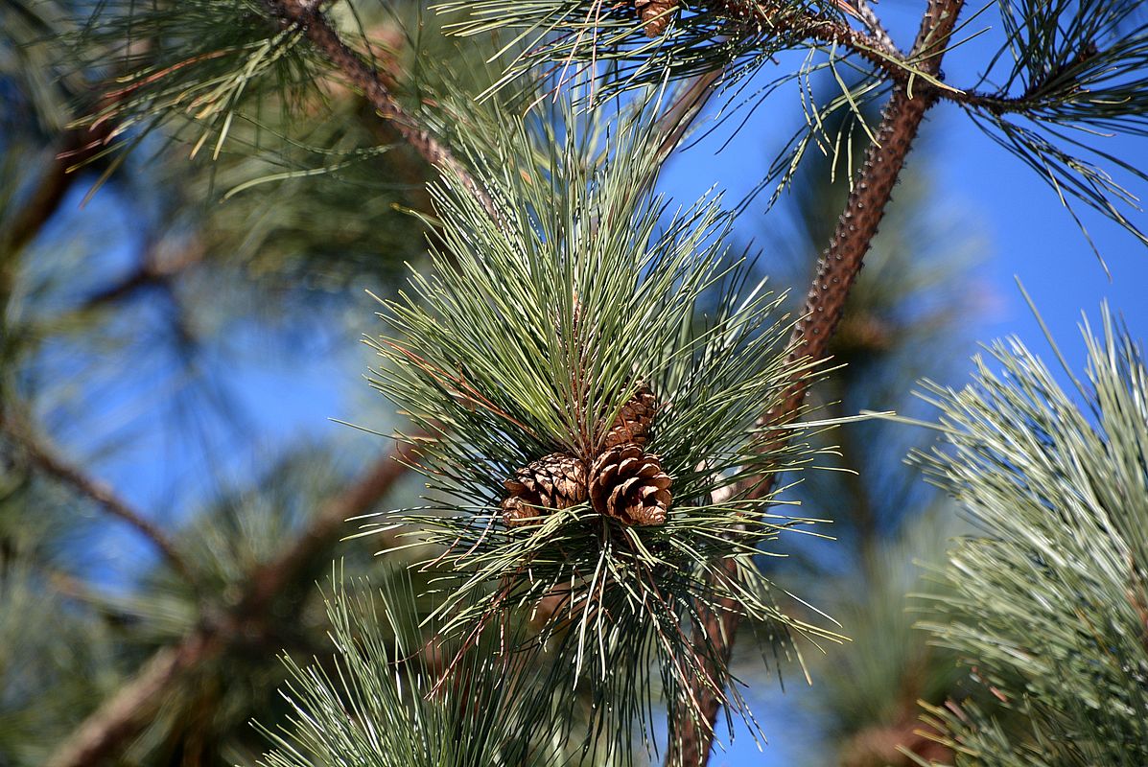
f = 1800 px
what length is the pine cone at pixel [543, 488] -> Looks like 4.8 cm.
